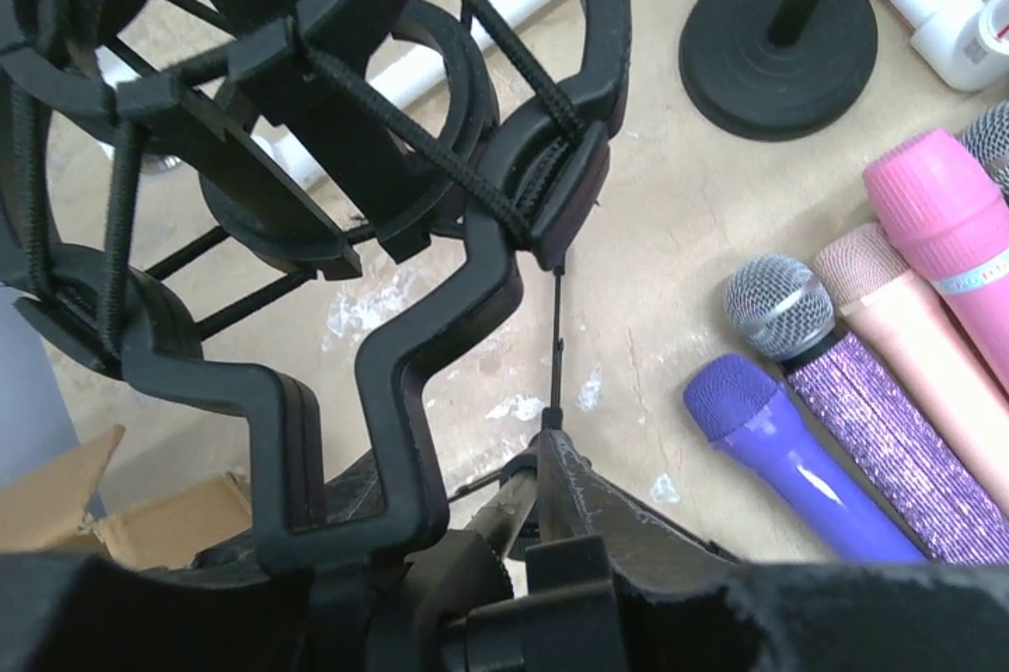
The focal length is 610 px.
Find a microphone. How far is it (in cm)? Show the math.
Pixel: (777, 300)
Opposite edges: (845, 449), (909, 398)
Size in pixels = sqrt((909 - 845)**2 + (449 - 398)**2) = 82 px
Physical size ~ 4.0 cm
Depth = focal length * physical size / size in pixels = 610 * 4.0 / 82 = 29.8 cm
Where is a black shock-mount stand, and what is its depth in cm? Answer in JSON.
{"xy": [348, 587], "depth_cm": 7.3}
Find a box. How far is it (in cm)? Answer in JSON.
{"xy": [30, 517], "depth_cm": 27.6}
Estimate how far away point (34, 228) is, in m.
0.088
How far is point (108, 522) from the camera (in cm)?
25.7
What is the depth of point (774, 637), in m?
0.033
